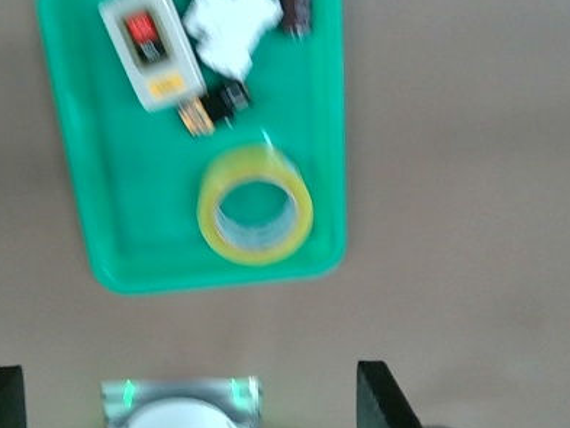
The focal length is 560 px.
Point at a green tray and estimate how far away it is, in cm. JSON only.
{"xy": [135, 163], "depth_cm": 56.8}
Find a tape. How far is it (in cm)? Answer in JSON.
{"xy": [255, 245], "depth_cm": 56.8}
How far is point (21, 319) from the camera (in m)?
0.635
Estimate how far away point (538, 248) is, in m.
0.633
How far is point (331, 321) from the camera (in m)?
0.657
